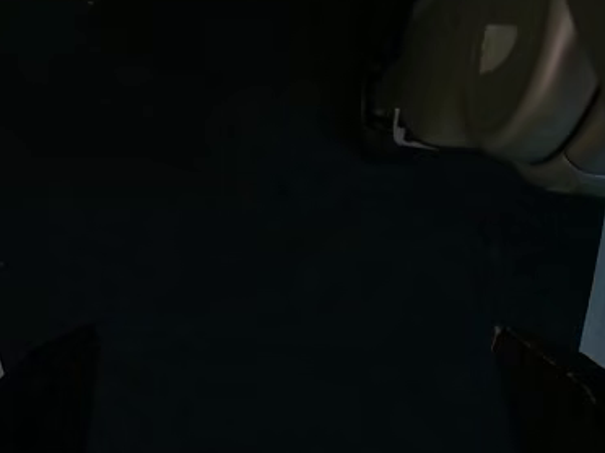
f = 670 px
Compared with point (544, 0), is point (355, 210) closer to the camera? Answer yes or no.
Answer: No.
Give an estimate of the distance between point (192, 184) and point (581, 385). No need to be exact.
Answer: ~54 centimeters.
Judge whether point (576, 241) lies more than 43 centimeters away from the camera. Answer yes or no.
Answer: Yes.
